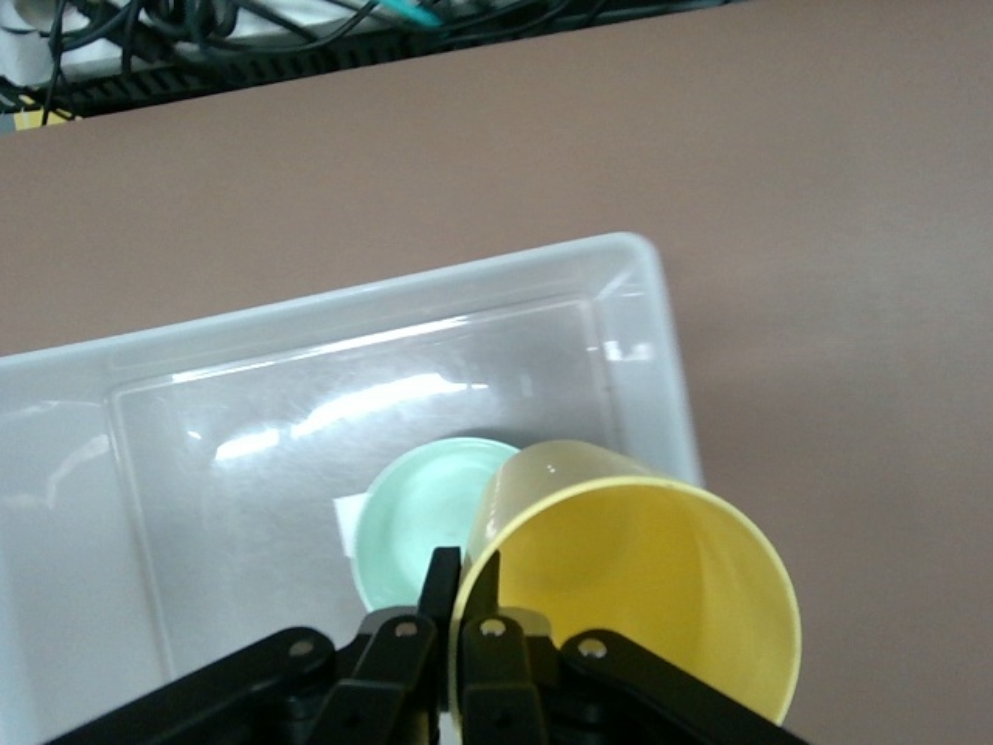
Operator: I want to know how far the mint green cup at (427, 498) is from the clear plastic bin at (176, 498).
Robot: The clear plastic bin at (176, 498) lies at a distance from the mint green cup at (427, 498) of about 5.9 in.
